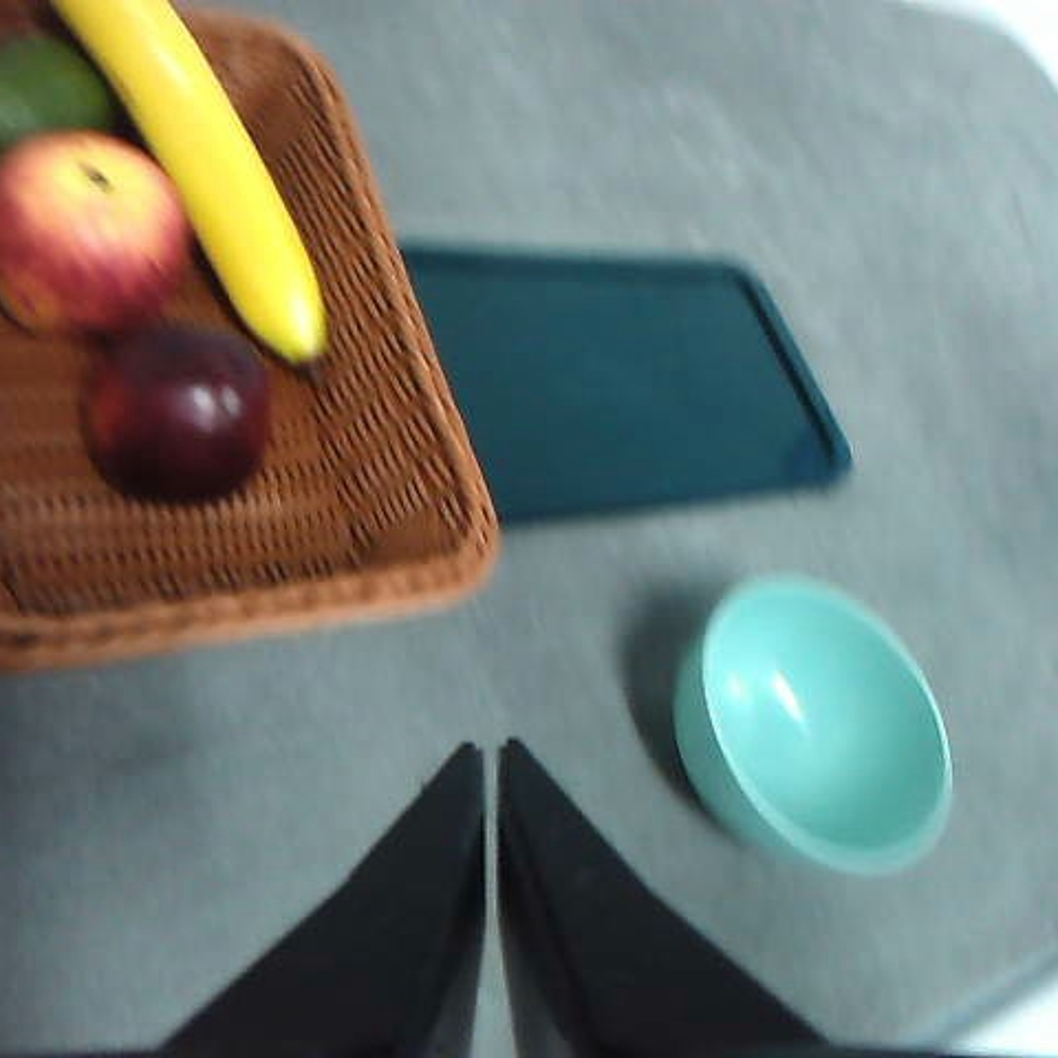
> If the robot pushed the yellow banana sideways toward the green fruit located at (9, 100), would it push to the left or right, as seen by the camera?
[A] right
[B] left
B
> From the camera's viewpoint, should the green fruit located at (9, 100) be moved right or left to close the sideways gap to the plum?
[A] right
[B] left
A
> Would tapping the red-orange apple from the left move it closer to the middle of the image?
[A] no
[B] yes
B
